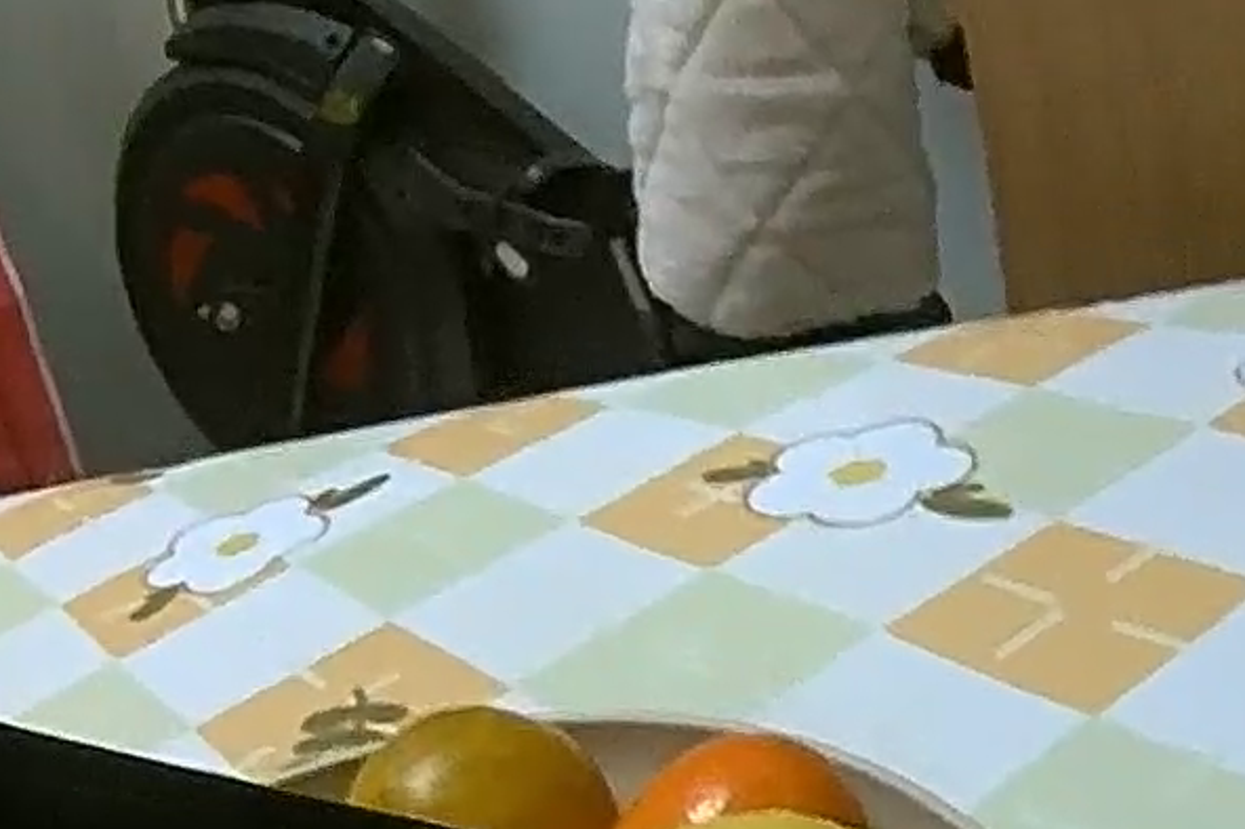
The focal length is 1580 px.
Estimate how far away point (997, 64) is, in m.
0.563
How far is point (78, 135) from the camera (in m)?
1.477
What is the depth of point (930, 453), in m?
0.384
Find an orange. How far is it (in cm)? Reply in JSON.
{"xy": [482, 771], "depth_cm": 22.7}
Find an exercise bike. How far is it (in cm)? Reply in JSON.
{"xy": [354, 230], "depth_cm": 122.2}
